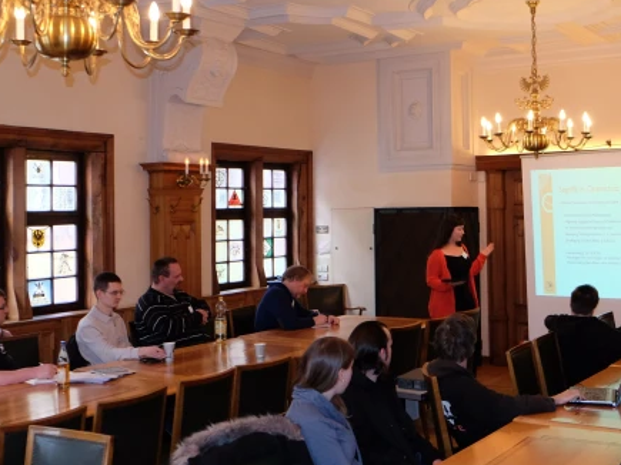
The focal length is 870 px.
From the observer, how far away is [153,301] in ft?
20.7

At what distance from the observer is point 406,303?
917 cm

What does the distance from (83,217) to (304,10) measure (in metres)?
2.61

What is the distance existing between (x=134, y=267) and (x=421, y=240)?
2.95 m

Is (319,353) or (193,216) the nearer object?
(319,353)

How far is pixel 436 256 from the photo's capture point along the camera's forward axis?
8.15 m

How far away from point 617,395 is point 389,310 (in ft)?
16.8

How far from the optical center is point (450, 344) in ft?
13.3

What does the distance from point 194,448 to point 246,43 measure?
643 cm

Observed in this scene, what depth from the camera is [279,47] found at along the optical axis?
8.95 m

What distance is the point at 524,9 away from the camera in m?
7.37

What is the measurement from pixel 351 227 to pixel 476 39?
8.13 ft

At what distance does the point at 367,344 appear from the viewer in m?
3.86

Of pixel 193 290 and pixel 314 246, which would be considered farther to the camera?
pixel 314 246

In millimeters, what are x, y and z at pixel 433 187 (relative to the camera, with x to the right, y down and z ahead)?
(1283, -470, 9016)

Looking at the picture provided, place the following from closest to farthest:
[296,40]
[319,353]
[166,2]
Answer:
[319,353]
[166,2]
[296,40]

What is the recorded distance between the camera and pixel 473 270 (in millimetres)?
8473

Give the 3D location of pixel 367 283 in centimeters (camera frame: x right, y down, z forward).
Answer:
(62, 55, 948)

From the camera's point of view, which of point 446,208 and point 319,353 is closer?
point 319,353

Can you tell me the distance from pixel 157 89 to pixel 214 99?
21.3 inches

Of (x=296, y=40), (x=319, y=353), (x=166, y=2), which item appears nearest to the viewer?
(x=319, y=353)

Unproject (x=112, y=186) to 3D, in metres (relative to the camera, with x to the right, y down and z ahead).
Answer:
(-1.71, -0.41, 7.65)

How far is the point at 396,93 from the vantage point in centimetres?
924
